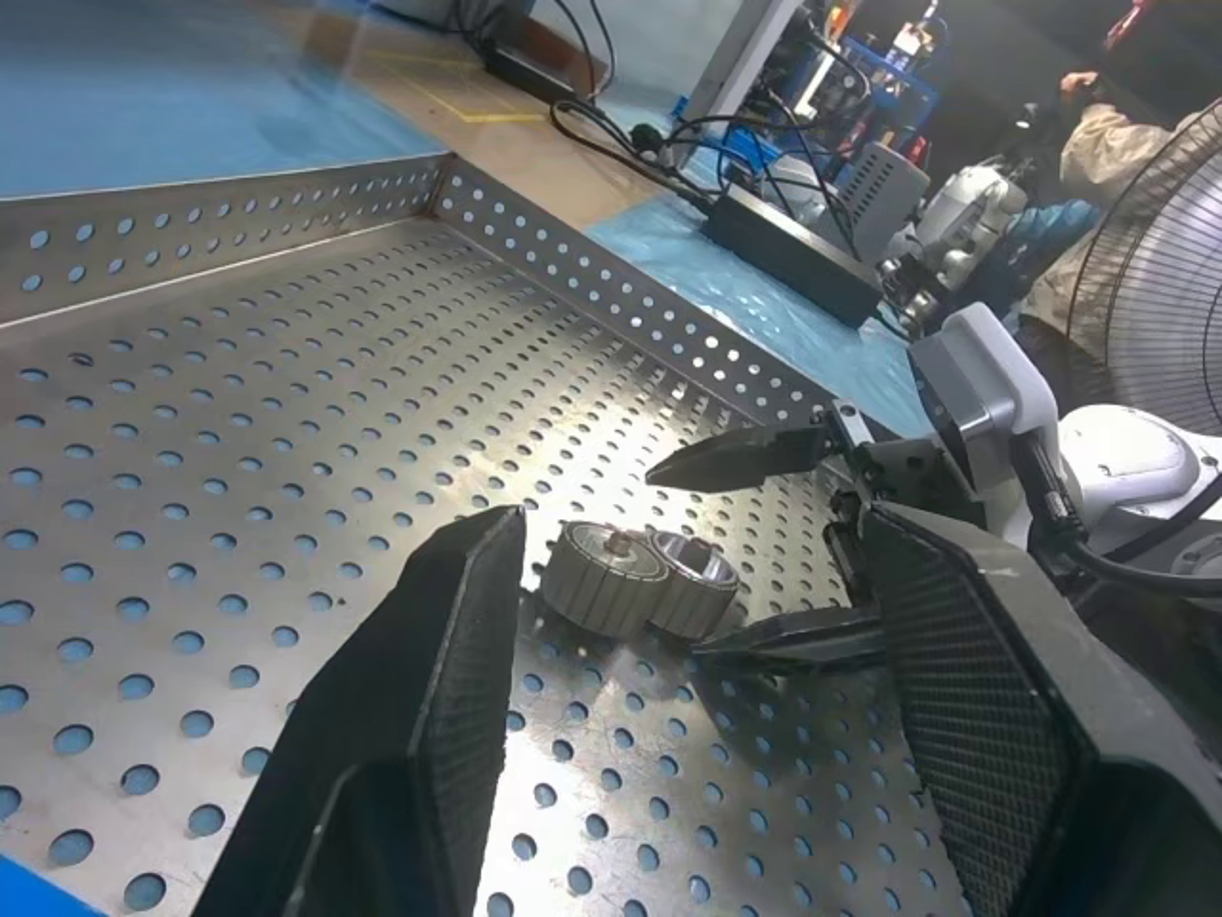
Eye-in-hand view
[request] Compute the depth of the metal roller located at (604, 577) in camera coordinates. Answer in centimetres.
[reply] Approximately 22.3 centimetres.
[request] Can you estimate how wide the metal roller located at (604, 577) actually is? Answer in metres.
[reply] Probably around 0.036 metres.
